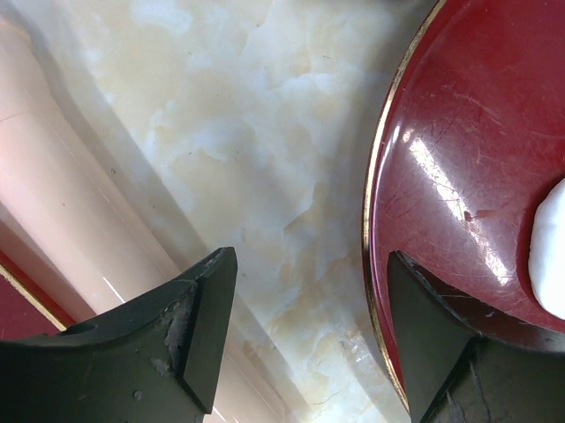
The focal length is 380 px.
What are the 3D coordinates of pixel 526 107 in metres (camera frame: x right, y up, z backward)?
(0.115, 0.049, -0.171)

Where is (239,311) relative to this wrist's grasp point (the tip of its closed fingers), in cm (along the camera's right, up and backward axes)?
(-3.0, -2.6, -2.7)

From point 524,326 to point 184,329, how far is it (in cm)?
7.5

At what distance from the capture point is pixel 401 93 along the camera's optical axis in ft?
0.534

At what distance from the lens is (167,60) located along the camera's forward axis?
0.168m

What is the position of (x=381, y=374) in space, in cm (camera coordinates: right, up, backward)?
(4.8, -7.8, -18.0)

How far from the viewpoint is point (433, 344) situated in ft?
0.290

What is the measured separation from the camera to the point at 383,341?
15.6cm

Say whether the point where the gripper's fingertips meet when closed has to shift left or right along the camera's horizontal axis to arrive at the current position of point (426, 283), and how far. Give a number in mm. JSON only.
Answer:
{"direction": "right", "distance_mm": 30}

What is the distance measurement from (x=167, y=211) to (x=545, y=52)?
190 mm

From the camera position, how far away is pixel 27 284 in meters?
0.156

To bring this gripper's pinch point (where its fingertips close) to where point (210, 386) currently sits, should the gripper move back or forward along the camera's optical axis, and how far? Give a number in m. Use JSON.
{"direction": "back", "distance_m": 0.032}

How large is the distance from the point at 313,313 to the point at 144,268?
78 millimetres

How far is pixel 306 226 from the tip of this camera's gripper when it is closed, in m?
0.028

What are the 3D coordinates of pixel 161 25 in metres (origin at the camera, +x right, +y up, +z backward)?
(-0.052, 0.080, -0.167)

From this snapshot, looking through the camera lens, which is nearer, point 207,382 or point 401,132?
point 207,382

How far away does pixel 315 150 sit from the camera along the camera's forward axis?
0.172 meters

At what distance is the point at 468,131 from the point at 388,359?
10.8 centimetres

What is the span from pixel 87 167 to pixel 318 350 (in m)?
0.125

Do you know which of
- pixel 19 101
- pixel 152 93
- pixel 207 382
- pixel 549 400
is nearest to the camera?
pixel 549 400

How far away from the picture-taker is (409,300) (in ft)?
0.363

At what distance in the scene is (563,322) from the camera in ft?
0.587

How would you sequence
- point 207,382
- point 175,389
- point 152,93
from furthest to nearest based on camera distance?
point 152,93 → point 207,382 → point 175,389

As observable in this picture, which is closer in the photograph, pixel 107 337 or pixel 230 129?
pixel 107 337

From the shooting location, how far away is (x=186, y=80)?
169 millimetres

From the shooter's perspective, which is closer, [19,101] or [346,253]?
[19,101]
